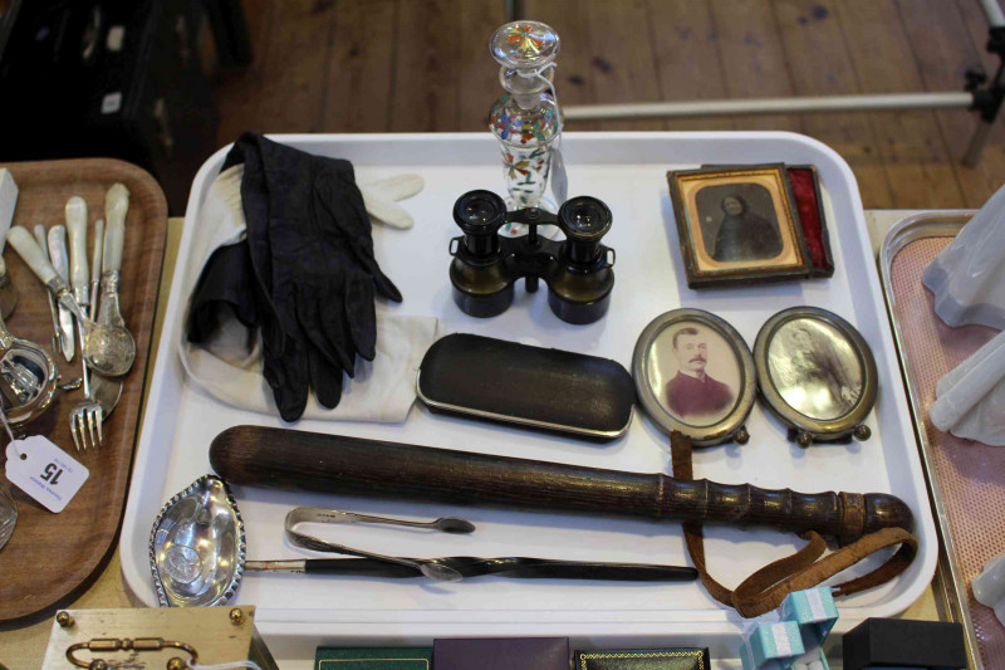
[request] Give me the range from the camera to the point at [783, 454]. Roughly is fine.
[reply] ~87 centimetres.
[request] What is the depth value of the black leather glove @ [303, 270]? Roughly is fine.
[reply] ~90 centimetres.
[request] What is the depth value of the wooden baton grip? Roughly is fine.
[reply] ~82 centimetres.
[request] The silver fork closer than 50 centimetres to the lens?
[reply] No.
